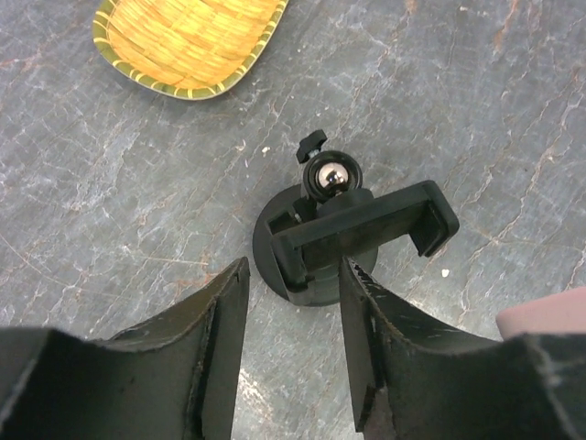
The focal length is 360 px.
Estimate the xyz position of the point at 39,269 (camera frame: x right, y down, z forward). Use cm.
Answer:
(-23.9, 4.5, 32.9)

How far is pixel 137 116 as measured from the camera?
0.362 meters

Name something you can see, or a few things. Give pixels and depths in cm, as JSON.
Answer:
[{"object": "stand", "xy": [352, 225], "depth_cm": 13.9}]

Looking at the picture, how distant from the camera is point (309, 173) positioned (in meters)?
0.165

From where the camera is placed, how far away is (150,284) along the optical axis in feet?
1.064

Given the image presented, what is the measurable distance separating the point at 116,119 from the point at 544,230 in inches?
16.89

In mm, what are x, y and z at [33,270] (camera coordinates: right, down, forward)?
(-245, 46, 329)

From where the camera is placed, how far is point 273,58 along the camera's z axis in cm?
37.6

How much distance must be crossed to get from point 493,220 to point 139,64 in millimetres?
372

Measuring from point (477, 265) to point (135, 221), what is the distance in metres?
0.319

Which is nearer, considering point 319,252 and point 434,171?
point 319,252

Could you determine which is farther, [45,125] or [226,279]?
[45,125]

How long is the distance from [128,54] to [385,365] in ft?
1.274

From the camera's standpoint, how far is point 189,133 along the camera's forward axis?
35.7 centimetres

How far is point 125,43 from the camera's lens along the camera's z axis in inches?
14.05

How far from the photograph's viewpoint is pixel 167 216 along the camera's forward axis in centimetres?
33.9

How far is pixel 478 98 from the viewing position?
1.186 feet
